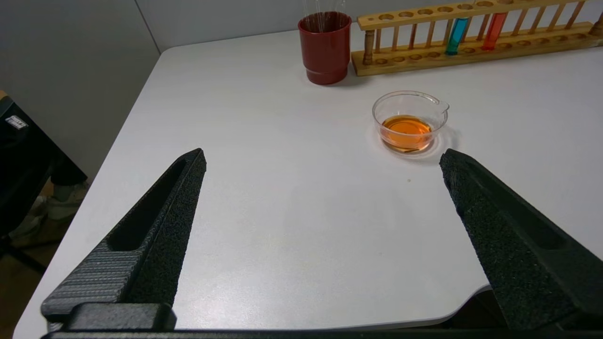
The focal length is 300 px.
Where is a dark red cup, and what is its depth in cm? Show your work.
Position in the image: (325, 47)
Edges: (301, 48), (349, 48)
Apparent size = 349 − 301 = 48 px
Real size ≈ 7.5 cm
Depth = focal length × real size / apparent size = 300 × 7.5 / 48 = 46.9 cm
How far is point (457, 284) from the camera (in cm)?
26.6
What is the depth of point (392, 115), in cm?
42.6
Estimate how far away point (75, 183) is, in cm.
134.5
